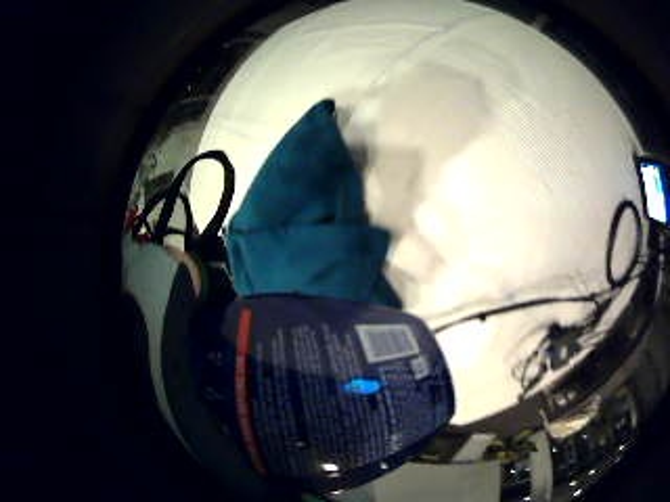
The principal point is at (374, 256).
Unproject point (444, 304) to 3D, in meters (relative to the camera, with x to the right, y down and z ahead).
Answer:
(0.087, 0.059, 0.181)

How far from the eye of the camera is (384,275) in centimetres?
19.4

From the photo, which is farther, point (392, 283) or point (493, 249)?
point (392, 283)

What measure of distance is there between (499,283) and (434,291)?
7.9 cm

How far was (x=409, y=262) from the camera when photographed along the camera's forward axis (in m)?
0.18

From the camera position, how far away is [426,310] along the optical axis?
0.19m

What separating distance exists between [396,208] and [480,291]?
0.14m

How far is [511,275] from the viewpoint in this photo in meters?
0.14

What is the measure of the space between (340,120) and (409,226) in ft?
0.50

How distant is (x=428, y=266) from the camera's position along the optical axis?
0.571 ft

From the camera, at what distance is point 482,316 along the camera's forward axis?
0.547 feet

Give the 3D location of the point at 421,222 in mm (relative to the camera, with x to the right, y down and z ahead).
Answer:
(50, -36, 161)

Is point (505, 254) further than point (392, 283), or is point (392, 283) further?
point (392, 283)

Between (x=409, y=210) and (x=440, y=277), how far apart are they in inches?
3.28

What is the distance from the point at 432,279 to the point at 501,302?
0.309ft

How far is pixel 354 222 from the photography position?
0.574ft

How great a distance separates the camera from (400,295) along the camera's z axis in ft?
0.65

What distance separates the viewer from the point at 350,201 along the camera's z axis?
0.557 feet

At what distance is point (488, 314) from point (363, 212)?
199mm

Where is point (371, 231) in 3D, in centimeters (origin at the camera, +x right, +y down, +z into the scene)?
(-0.3, -2.7, 16.9)
